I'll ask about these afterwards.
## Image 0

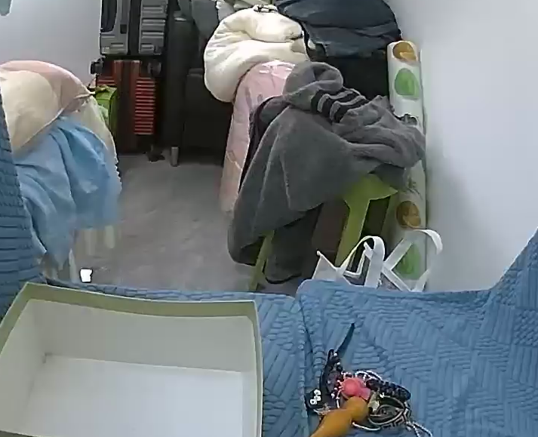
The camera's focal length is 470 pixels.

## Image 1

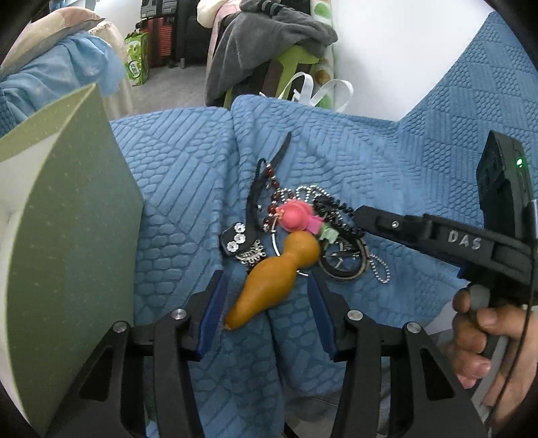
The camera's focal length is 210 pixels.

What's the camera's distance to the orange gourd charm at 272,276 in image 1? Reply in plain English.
About 12.6 cm.
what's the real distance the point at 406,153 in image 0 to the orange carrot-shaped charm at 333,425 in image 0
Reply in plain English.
67.6 cm
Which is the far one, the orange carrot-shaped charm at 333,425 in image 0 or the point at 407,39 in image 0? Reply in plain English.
The point at 407,39 in image 0 is farther.
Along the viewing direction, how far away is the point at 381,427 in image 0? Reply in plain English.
46.2 cm or so.
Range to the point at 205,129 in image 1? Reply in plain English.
Estimated at 21.0 cm.
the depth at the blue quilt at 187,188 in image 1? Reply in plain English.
Close to 17.0 cm.
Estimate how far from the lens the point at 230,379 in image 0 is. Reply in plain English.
I'd say 49.2 cm.
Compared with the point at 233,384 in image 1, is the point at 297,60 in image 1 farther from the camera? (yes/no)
yes
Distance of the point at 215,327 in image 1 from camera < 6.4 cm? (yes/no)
no
